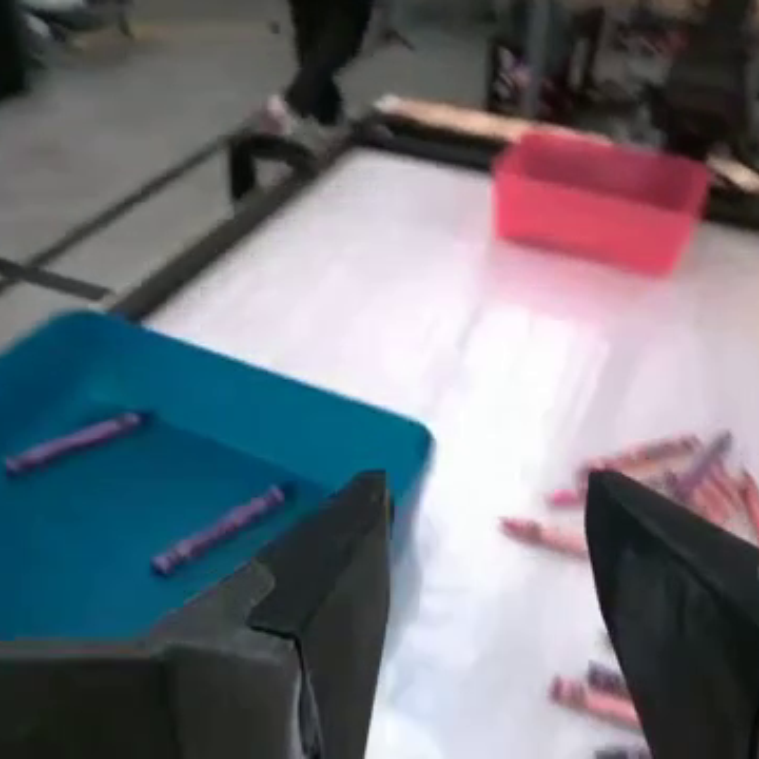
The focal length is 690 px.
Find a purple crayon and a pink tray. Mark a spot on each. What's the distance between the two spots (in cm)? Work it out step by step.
Purple crayon: pixel (258, 507), depth ≈ 39.6 cm
Pink tray: pixel (599, 201), depth ≈ 64.8 cm
Offset across the image ≈ 36.1 cm
Depth offset = 64.8 - 39.6 = 25.2 cm
Distance = sqrt(offset across the image^2 + depth offset^2) = sqrt(36.1^2 + 25.2^2) = 44.0 cm
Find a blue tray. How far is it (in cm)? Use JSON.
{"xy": [20, 551], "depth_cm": 36.4}
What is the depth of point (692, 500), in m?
0.436
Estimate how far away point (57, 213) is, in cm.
234.8
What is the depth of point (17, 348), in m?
0.394
